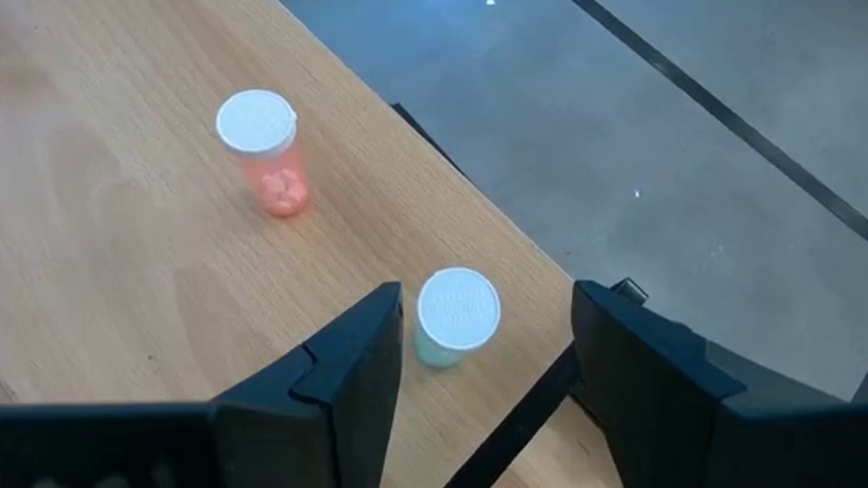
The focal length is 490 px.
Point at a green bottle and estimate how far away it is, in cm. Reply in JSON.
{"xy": [455, 316], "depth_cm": 15.2}
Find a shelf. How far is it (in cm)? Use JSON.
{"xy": [124, 231], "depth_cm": 21.1}
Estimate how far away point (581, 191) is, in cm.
142.7
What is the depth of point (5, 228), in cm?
20.5
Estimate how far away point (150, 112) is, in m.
0.237
